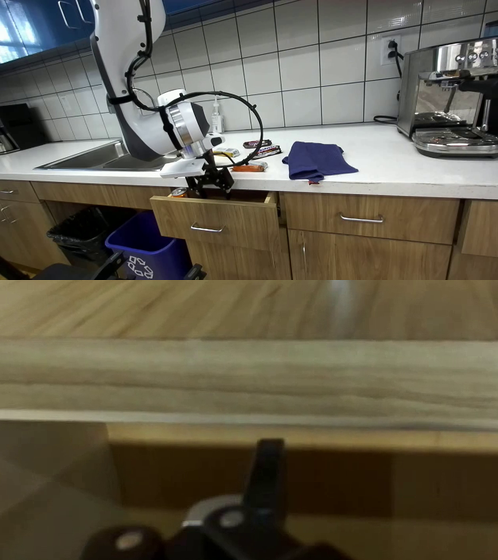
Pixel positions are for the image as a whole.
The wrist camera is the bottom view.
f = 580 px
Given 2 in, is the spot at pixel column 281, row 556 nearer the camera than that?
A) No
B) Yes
A)
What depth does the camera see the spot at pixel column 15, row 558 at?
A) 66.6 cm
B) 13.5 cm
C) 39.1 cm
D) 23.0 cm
D)
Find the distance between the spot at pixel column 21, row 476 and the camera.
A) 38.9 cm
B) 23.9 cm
B)
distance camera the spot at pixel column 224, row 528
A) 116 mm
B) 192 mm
A)
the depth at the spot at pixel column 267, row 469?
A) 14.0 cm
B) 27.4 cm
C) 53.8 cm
A)
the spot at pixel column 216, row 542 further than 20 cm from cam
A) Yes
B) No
B)
